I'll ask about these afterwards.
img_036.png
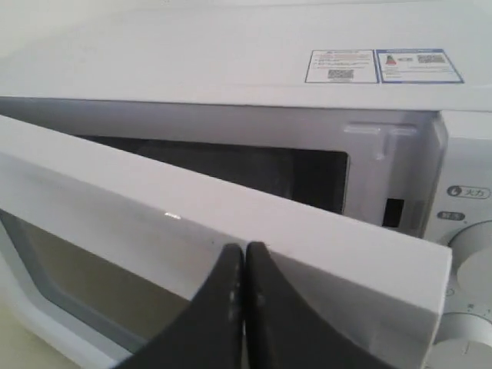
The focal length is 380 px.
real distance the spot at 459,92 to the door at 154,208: 0.18 metres.
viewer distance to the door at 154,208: 0.14 metres.
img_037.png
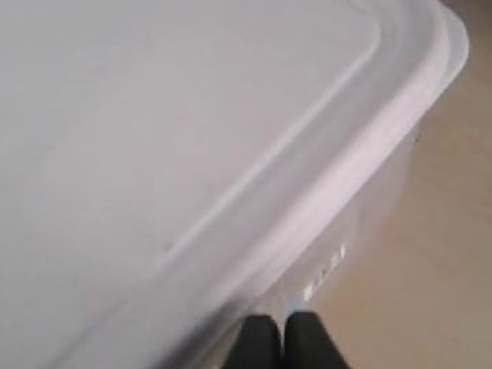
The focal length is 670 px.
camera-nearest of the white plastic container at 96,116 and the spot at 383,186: The white plastic container at 96,116.
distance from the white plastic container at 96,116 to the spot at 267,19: 0.04 metres.
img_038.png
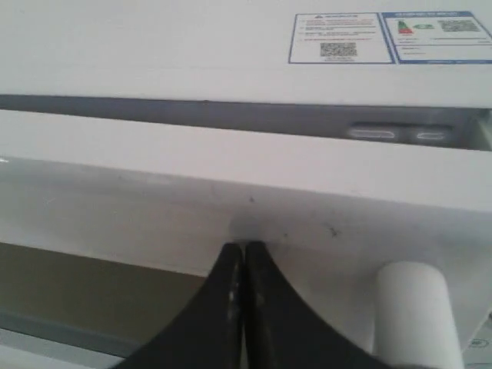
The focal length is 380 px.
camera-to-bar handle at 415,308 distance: 0.09 metres.
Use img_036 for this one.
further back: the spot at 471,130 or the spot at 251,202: The spot at 471,130.
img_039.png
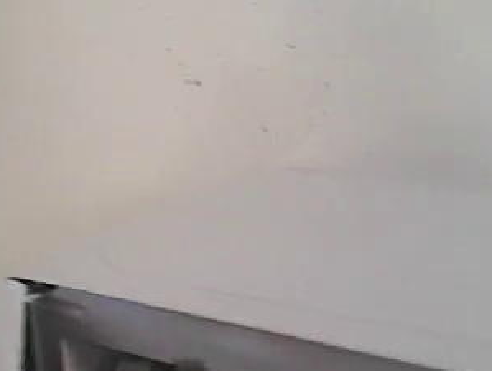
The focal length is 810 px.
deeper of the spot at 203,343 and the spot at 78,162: The spot at 78,162.
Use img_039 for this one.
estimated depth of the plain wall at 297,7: 0.60 metres.
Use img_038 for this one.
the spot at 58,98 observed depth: 0.15 metres.
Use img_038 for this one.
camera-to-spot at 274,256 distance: 0.12 metres.
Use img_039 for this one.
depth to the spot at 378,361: 0.32 metres.
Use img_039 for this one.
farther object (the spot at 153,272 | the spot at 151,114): The spot at 151,114.
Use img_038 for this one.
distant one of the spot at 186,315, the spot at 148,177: The spot at 148,177.
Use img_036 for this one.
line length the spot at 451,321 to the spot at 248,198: 0.18 metres.
